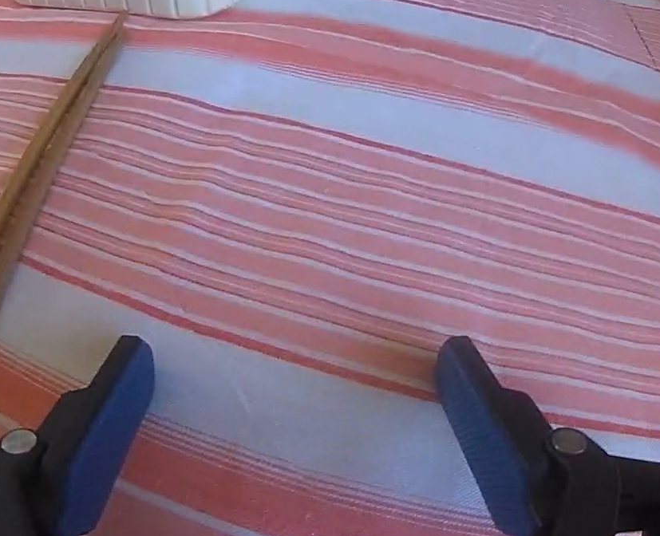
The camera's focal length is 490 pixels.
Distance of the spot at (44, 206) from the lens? Somewhere near 0.141 m.
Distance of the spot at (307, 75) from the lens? Somewhere near 0.182 m.
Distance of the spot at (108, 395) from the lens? Somewhere near 0.085 m.
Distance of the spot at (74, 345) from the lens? Somewhere near 0.119 m.
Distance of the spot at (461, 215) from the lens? Somewhere near 0.150 m.
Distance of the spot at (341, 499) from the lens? Somewhere near 0.105 m.
